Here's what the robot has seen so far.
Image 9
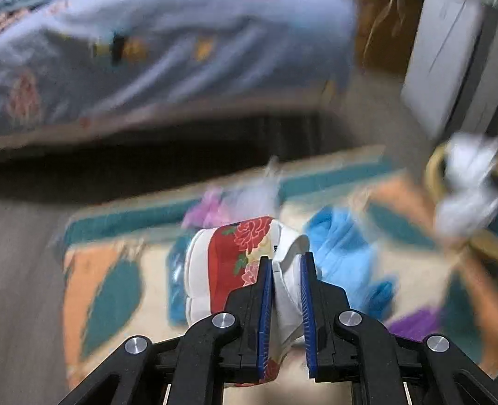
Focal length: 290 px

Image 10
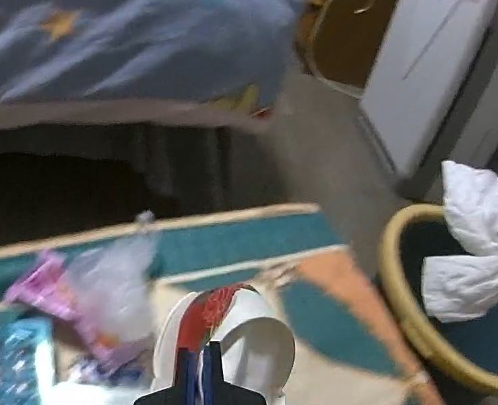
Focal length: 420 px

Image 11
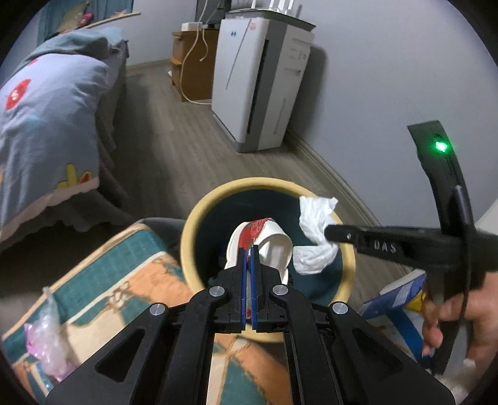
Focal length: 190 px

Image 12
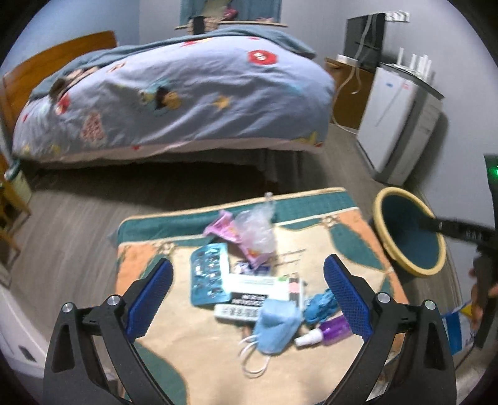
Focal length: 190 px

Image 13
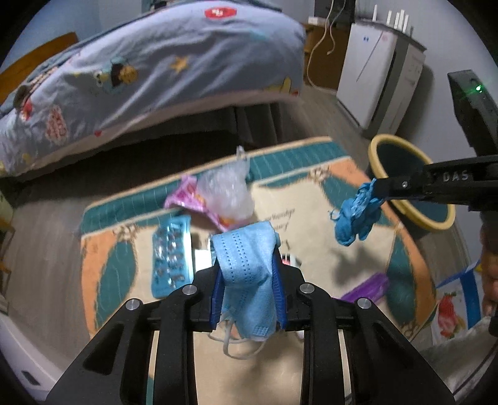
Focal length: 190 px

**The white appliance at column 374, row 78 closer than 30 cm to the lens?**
No

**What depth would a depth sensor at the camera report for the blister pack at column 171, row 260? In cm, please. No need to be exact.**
The blister pack at column 171, row 260 sits 21 cm from the camera.

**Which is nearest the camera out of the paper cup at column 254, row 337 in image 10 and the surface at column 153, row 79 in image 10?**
Of the paper cup at column 254, row 337 in image 10 and the surface at column 153, row 79 in image 10, the one in front from the camera's view is the paper cup at column 254, row 337 in image 10.

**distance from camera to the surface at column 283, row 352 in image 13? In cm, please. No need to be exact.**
Looking through the camera, the surface at column 283, row 352 in image 13 is about 16 cm away.

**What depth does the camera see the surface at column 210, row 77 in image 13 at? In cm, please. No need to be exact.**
The surface at column 210, row 77 in image 13 appears at a camera distance of 34 cm.

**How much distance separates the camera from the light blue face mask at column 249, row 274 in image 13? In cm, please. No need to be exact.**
The camera depth at the light blue face mask at column 249, row 274 in image 13 is 10 cm.

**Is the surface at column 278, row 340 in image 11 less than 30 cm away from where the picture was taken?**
Yes

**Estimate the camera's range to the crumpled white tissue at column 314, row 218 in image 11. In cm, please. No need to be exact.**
The camera depth at the crumpled white tissue at column 314, row 218 in image 11 is 22 cm.

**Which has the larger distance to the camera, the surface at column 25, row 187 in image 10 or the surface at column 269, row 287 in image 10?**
Of the surface at column 25, row 187 in image 10 and the surface at column 269, row 287 in image 10, the camera is farther from the surface at column 25, row 187 in image 10.

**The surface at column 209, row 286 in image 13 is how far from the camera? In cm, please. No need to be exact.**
The distance between the lens and the surface at column 209, row 286 in image 13 is 8 cm.

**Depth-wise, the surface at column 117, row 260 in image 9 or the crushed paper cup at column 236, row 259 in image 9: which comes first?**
The nearer to the camera, of the surface at column 117, row 260 in image 9 and the crushed paper cup at column 236, row 259 in image 9, is the crushed paper cup at column 236, row 259 in image 9.

